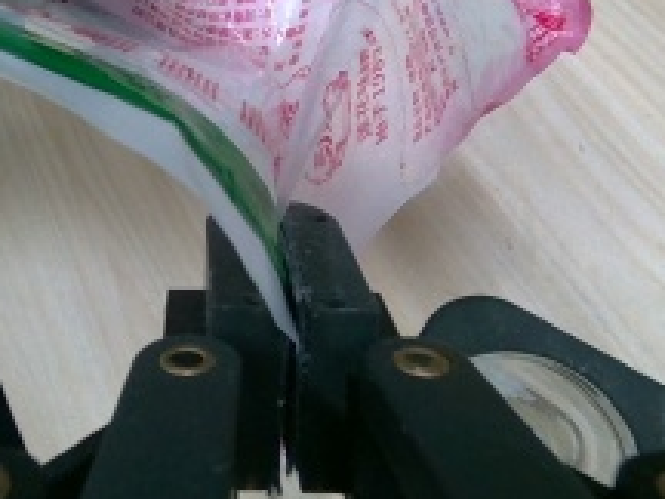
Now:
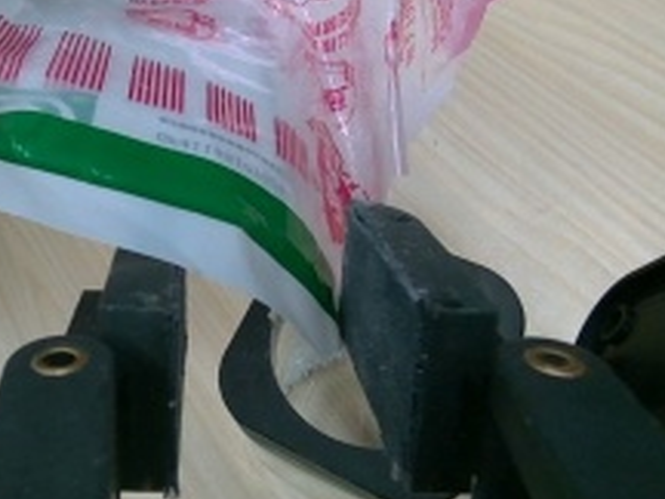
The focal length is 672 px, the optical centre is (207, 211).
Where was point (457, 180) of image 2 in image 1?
[603, 199]
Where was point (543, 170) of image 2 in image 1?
out of view
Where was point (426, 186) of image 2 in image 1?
[565, 202]
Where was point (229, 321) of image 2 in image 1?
hidden
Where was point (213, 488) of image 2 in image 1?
out of view
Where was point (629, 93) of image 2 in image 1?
out of view
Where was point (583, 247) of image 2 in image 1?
out of view
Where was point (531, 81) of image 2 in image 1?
out of view
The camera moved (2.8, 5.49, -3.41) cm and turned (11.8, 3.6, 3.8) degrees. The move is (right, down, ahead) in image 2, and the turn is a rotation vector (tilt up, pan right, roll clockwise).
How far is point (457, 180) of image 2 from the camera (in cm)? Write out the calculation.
In image 1: (603, 199)
Lens distortion: small
Without the rotation = (603, 199) rotated by (-11.8, -3.6, -3.8) degrees = (556, 312)
Shift in y = 312 − 180 = 132 px
Pixels from centre = 312 − 211 = 101 px
Depth = (focal length × move down − pixels from centre × move ahead) ÷ shift = (672 × 5.49 − 101 × (-3.41)) ÷ 132 = (3689.28 − (-344.41)) ÷ 132 = 4033.69 ÷ 132 = 30.6 cm
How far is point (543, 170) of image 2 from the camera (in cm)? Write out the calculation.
In image 1: out of view, so can't triangulate
Estimated depth ≈ 29.9 cm
